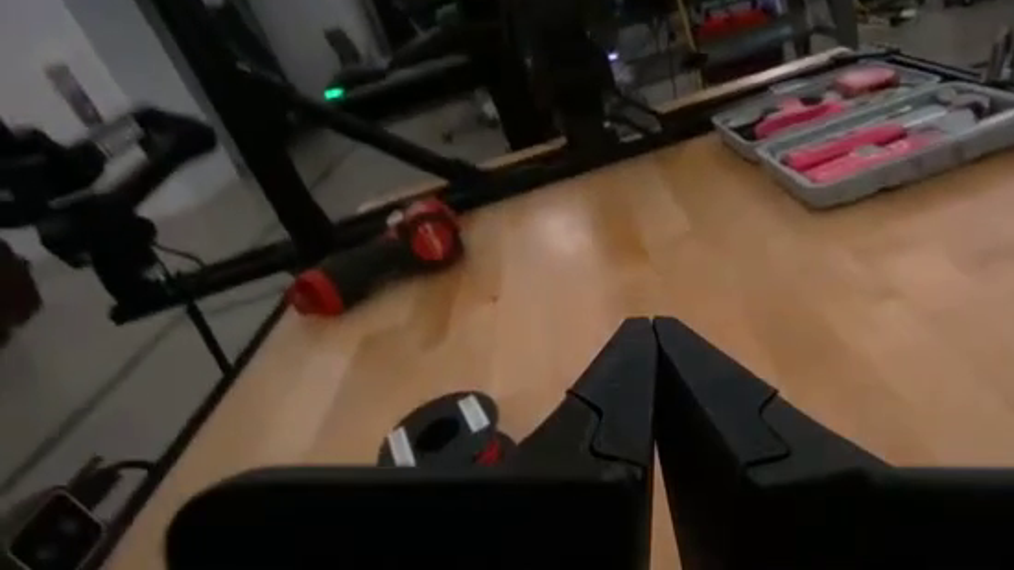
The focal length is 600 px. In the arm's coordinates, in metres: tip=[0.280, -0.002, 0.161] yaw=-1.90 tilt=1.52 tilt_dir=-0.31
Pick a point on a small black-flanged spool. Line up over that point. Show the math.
Small black-flanged spool: at (445, 438)
Going straight down, the gripper lands: below the image
Error right in the image ≈ -0.135 m
Error up in the image ≈ 0.161 m
Image right, in the arm's axes = (cos(yaw), sin(yaw)) = (cos(-1.90), sin(-1.90)) = (-0.323, -0.946)
Image up, in the arm's axes = (-sin(yaw), cos(yaw)) = (0.946, -0.323)
Move = error right × image right + error up × image up = -0.135 × (-0.323, -0.946) + 0.161 × (0.946, -0.323) = (0.196, 0.076) m
Target = tip + move = (0.280, -0.002) + (0.196, 0.076) = (0.476, 0.074) m
Distance to move = √(0.196² + 0.076²) = 0.210 m
Lined up before moving (within 0.02 m)? 0.210 ≥ 0.02, so no
